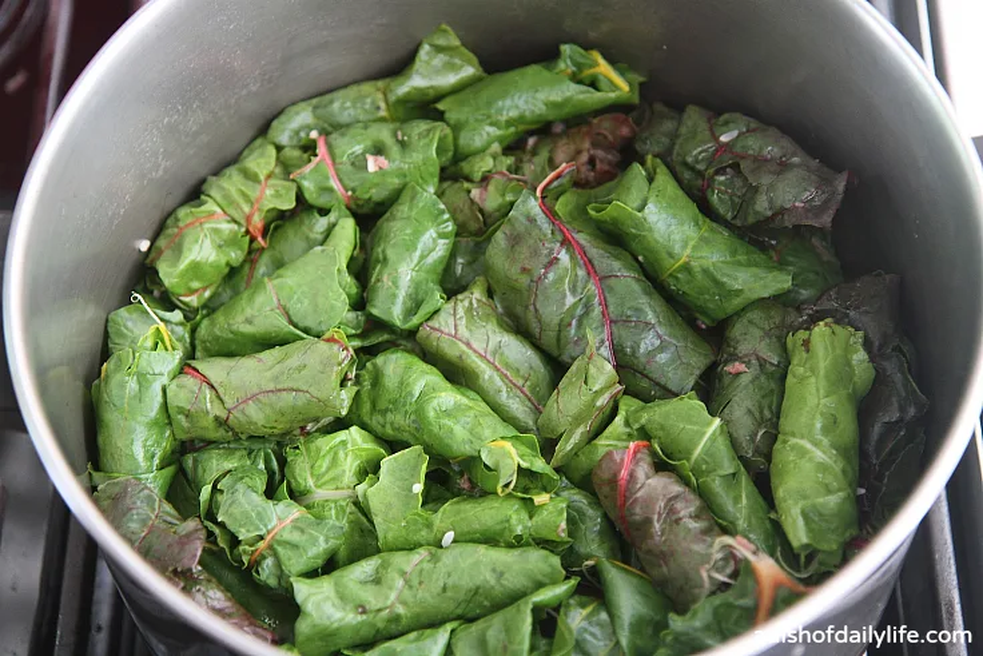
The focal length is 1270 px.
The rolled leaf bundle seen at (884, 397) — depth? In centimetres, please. 41.4 cm
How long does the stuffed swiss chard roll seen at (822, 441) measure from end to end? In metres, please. 0.078 m
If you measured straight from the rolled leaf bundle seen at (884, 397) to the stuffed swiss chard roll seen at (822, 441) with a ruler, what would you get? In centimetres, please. 2.9 cm
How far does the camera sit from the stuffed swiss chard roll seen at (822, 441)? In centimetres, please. 40.4 cm
